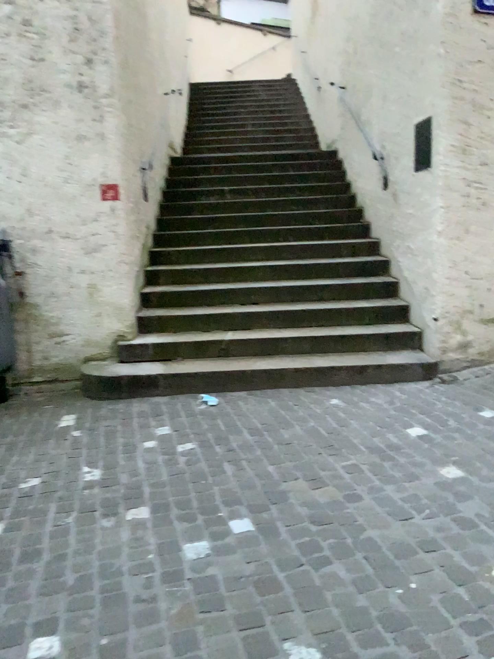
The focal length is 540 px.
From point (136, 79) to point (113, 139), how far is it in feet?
2.22

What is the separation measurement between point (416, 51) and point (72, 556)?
4.23 m

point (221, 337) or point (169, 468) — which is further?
point (221, 337)

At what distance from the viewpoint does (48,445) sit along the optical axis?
3.30 meters

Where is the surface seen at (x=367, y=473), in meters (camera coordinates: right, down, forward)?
(0.61, 0.76, 2.74)

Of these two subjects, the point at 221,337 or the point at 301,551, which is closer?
the point at 301,551

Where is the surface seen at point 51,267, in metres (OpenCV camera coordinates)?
(-1.57, -0.44, 4.40)

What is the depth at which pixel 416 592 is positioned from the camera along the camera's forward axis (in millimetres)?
1920

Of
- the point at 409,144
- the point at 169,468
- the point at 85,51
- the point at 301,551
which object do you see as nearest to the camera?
the point at 301,551

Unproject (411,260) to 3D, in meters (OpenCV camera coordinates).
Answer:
(1.43, -0.54, 4.68)

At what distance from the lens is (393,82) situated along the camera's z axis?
185 inches

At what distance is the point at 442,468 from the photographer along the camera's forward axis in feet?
9.00

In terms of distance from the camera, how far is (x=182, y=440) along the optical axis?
3248 mm

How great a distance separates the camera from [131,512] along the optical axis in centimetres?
251

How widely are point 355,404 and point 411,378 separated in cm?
62

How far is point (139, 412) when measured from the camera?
373 centimetres

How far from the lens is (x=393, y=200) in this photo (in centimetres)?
493

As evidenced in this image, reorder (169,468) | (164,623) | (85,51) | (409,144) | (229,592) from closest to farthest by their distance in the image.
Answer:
1. (164,623)
2. (229,592)
3. (169,468)
4. (85,51)
5. (409,144)

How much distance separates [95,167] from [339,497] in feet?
10.4

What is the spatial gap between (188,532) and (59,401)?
6.86 ft

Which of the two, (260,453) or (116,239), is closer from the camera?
(260,453)

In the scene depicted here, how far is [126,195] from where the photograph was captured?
178 inches

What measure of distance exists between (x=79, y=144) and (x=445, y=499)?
3634 millimetres
